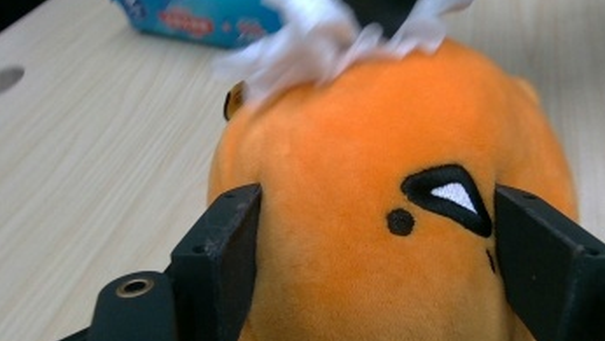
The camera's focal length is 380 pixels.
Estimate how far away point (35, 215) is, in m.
0.230
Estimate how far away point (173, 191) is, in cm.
22.5
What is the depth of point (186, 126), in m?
0.261
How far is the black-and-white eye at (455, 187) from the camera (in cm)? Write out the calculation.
Real size: about 1.1 cm
Endpoints: (443, 213), (465, 169)
Size in pixels = sqrt((465 - 443)^2 + (213 - 169)^2) = 49 px
Distance from the camera = focal length * real size / size in pixels = 380 * 1.1 / 49 = 8.5 cm
